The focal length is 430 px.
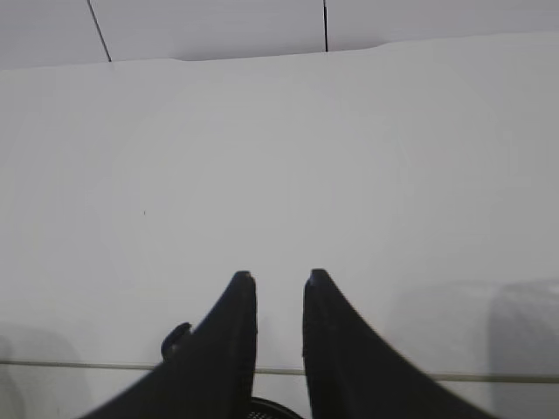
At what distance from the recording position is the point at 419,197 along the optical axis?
0.406 m

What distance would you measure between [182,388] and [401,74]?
616 millimetres

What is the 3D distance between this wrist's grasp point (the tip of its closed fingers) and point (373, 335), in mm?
42

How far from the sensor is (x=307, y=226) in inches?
15.49

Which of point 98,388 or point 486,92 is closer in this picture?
point 98,388

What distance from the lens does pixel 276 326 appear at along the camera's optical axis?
31.5 cm

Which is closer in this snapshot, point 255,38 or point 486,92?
point 486,92

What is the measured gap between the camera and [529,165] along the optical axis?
0.424 metres

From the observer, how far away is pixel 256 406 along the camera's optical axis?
0.172m

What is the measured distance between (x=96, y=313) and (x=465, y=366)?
27.4 cm

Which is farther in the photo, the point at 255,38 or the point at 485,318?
the point at 255,38

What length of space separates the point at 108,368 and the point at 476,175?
0.362m

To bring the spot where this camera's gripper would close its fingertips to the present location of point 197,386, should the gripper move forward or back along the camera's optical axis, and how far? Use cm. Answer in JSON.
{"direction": "back", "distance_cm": 5.4}

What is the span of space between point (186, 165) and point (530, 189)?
1.167ft

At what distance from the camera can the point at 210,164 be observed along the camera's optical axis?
0.494 metres

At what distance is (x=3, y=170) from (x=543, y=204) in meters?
0.599

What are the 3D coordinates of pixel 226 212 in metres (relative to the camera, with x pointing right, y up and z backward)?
(-0.054, -0.020, -0.424)

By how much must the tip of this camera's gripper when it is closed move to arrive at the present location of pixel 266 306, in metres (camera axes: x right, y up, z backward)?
(-0.010, -0.063, -0.208)

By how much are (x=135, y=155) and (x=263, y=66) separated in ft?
0.921

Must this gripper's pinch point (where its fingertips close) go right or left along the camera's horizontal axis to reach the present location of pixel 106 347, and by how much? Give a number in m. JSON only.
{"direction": "left", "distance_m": 0.128}

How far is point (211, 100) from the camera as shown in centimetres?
62.3

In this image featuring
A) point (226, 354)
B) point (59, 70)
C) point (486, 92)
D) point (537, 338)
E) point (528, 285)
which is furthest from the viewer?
point (59, 70)

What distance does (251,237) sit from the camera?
39.1 centimetres

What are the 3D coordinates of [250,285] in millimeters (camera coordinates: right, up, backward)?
(-8, -23, -105)

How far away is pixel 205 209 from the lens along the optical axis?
0.431 m

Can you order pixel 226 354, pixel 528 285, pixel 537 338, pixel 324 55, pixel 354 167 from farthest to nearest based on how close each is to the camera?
pixel 324 55, pixel 354 167, pixel 528 285, pixel 537 338, pixel 226 354

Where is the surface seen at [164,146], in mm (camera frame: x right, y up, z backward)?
(-147, 58, -540)
